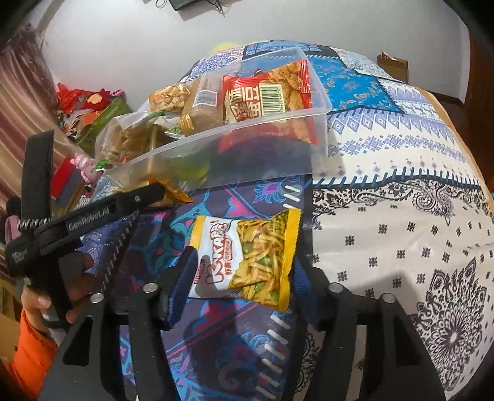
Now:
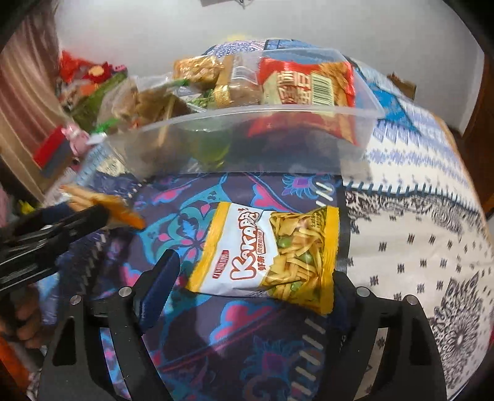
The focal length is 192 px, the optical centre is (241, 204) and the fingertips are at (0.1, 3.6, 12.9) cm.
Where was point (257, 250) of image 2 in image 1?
[224, 257]
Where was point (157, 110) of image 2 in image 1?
[142, 142]
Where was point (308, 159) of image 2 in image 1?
[280, 164]
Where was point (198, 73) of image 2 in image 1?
[170, 102]
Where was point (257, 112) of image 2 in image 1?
[216, 134]
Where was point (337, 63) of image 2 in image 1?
[290, 64]
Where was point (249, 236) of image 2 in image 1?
[217, 246]
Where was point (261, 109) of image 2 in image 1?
[218, 131]
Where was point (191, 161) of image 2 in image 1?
[181, 181]
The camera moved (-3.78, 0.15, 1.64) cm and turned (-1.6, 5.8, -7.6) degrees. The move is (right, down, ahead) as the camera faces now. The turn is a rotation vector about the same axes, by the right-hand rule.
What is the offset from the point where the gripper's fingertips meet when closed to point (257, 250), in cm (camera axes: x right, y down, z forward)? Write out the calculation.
Match in image 1: (224, 257)
Lens distortion: small
Corrected for the turn = (224, 257) rotated by (1.6, -5.8, 7.6) degrees = (198, 248)
Parallax in x = 198 - 257 = -59 px
Pixels from centre = 198 - 241 = -43 px
Depth = (focal length * move right - pixels from centre * move ahead) / parallax = (192 * (-3.78) - (-43) * 1.64) / (-59) = (-725.76 - (-70.52)) / (-59) = -655.24 / (-59) = 11.1 cm
Right of the camera = (x - centre x) * depth / focal length = (257 - 241) * 11.1 / 192 = 0.9 cm
Down from the camera = (y - centre y) * depth / focal length = (250 - 204) * 11.1 / 192 = 2.7 cm
From the fingertips = (right, down, depth) - fingertips = (0.9, 2.7, 11.1) - (0.1, 3.6, 12.9) = (0.8, -0.9, -1.8) cm
Between the fingers? maybe
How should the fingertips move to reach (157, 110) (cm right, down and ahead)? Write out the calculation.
Match in image 1: (142, 142)
Lens distortion: large, but it mostly cancels out here
Corrected for the turn = (142, 142) rotated by (1.6, -5.8, 7.6) degrees = (125, 117)
Parallax in x = 125 - 157 = -32 px
Pixels from centre = 125 - 241 = -116 px
Depth = (focal length * move right - pixels from centre * move ahead) / parallax = (192 * (-3.78) - (-116) * 1.64) / (-32) = (-725.76 - (-190.24)) / (-32) = -535.52 / (-32) = 16.7 cm
Right of the camera ≈ -8.7 cm
Down from the camera ≈ -9.7 cm
From the fingertips = (right, down, depth) - fingertips = (-8.7, -9.7, 16.7) - (0.1, 3.6, 12.9) = (-8.8, -13.3, 3.8) cm
Between the fingers? no
